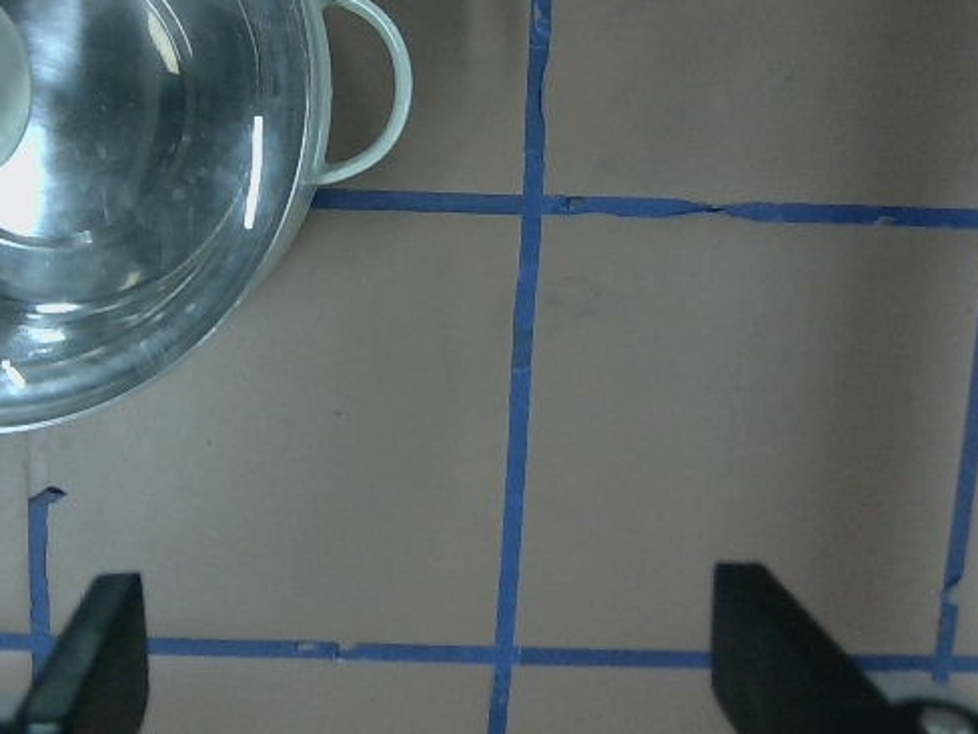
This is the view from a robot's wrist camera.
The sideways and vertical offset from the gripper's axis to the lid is 11.8cm to the left and 10.2cm up.
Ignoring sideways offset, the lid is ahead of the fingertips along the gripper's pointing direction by 13.7cm.
